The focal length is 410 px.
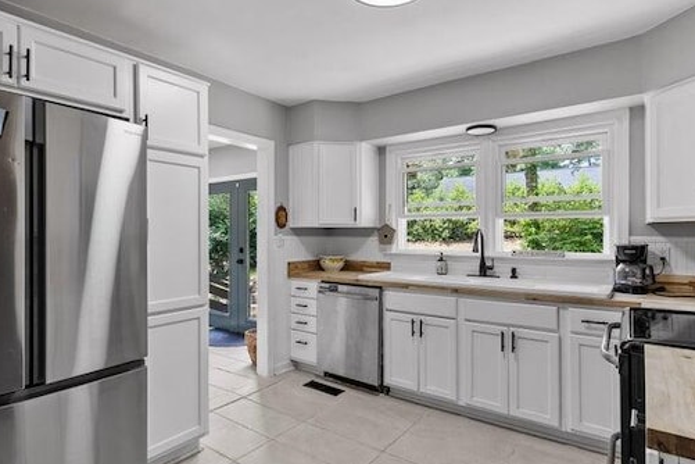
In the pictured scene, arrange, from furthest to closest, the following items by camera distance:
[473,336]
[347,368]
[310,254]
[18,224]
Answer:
[310,254] → [347,368] → [473,336] → [18,224]

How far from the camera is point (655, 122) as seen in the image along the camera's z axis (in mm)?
2677

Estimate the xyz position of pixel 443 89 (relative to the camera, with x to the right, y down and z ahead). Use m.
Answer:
(0.78, -1.19, 3.54)

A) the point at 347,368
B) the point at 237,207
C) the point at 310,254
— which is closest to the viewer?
the point at 347,368

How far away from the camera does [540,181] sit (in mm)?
3505

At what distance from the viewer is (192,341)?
233 centimetres

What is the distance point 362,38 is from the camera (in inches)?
106

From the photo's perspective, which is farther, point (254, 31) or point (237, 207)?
point (237, 207)

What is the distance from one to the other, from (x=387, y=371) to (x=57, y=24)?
3268 mm

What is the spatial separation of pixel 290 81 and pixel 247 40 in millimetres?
762

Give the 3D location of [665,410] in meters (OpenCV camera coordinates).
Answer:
(0.67, 0.38, 0.94)

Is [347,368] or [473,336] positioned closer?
[473,336]

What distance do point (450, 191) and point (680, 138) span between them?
169 centimetres

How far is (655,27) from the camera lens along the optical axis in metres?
2.68

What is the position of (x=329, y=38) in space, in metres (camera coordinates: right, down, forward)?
(-0.13, -1.25, 2.68)

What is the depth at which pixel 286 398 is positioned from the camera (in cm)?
325

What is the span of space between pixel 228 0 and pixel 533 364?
2838 mm

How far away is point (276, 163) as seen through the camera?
3.93 metres

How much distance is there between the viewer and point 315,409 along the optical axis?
308 centimetres

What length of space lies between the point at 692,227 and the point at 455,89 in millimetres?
1856

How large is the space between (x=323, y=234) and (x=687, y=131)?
9.74ft

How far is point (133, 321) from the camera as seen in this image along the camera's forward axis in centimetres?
184
